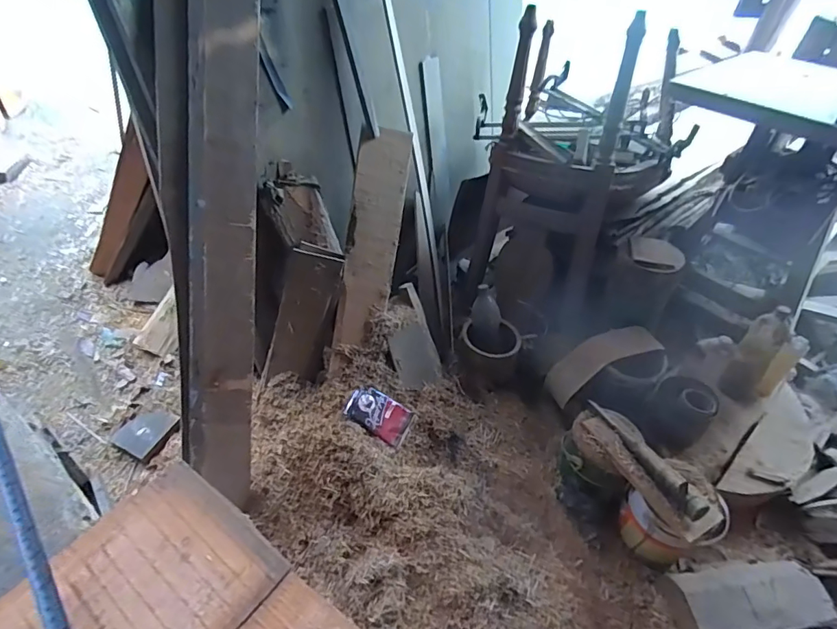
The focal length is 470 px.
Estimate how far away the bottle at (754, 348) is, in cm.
128.5
